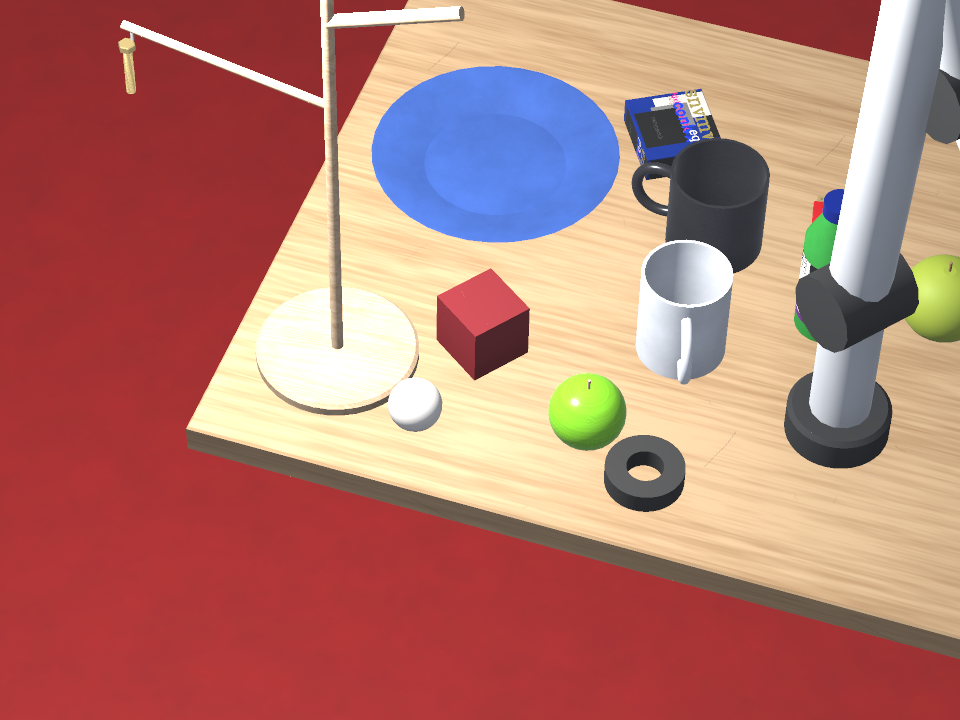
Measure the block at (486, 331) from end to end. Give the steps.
Real size ~ 7.9 cm
Endpoints: (461, 283), (504, 364)
Apparent size = sqrt((504 - 461)**2 + (364 - 283)**2) = 92 px
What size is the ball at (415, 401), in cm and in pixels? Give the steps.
Real size ~ 4.5 cm
Endpoints: (415, 378), (415, 431)
Apparent size = 431 - 378 = 53 px
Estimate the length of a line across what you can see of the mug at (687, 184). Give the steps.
Real size ~ 11.8 cm
Endpoints: (643, 164), (764, 220)
Apparent size = sqrt((764 - 643)**2 + (220 - 164)**2) = 133 px
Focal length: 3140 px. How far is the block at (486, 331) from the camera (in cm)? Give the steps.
Distance = focal length * real size / apparent size = 3140 * 7.9 / 92 = 269.6 cm
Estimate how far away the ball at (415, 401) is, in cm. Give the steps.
Distance = focal length * real size / apparent size = 3140 * 4.5 / 53 = 266.6 cm
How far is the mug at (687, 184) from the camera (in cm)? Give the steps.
Distance = focal length * real size / apparent size = 3140 * 11.8 / 133 = 278.6 cm
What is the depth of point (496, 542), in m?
3.560
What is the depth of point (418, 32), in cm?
300.8
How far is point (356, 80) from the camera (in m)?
4.051
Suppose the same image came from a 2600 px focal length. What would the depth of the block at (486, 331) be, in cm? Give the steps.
Distance = focal length * real size / apparent size = 2600 * 7.9 / 92 = 223.3 cm
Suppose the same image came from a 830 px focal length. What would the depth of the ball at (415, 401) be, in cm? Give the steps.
Distance = focal length * real size / apparent size = 830 * 4.5 / 53 = 70.5 cm
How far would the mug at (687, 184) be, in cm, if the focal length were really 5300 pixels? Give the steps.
Distance = focal length * real size / apparent size = 5300 * 11.8 / 133 = 470.2 cm
